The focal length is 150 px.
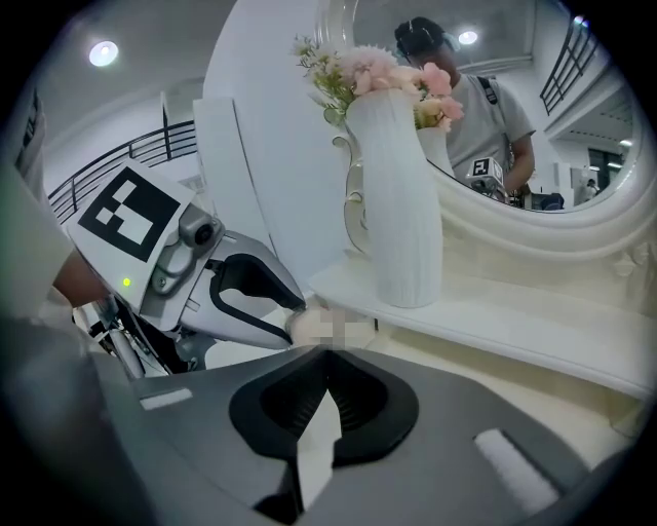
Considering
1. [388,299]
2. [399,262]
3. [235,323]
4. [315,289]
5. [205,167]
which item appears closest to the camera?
[235,323]

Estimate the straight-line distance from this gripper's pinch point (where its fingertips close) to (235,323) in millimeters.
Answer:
69

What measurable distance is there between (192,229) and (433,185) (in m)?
0.219

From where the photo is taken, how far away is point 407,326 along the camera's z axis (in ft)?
0.517

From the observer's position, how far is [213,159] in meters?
0.622

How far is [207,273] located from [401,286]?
7.58 inches

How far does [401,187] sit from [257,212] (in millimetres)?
861

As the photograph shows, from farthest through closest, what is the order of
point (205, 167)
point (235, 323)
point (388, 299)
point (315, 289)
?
point (205, 167) > point (315, 289) > point (388, 299) > point (235, 323)

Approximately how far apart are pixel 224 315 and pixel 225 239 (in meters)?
0.072

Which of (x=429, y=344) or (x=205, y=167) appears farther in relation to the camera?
(x=205, y=167)

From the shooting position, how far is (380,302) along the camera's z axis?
199 millimetres

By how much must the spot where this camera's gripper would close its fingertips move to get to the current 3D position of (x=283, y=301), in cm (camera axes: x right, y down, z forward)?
(-4.3, -1.2, 5.9)

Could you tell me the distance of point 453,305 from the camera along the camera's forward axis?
150 mm

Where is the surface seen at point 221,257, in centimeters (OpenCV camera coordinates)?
(-9.7, -0.7, 12.4)

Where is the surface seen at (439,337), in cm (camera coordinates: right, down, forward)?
(11.4, 7.5, 13.1)

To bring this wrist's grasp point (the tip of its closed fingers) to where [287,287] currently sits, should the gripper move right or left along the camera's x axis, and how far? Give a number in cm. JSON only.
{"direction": "left", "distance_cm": 3.6}

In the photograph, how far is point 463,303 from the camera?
146mm

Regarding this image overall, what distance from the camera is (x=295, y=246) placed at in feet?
2.367

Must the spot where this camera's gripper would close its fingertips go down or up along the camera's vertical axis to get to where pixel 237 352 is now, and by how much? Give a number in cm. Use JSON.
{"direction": "down", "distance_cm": 14.6}

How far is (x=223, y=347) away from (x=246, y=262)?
12.67 inches

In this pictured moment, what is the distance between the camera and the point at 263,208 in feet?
2.681

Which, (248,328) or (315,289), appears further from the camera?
(315,289)

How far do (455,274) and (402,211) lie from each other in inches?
5.70

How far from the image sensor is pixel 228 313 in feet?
0.358

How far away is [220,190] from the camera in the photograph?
0.681 metres

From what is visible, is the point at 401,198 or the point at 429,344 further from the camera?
the point at 429,344

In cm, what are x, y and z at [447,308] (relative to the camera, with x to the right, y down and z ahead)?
(13.6, 5.1, 15.0)
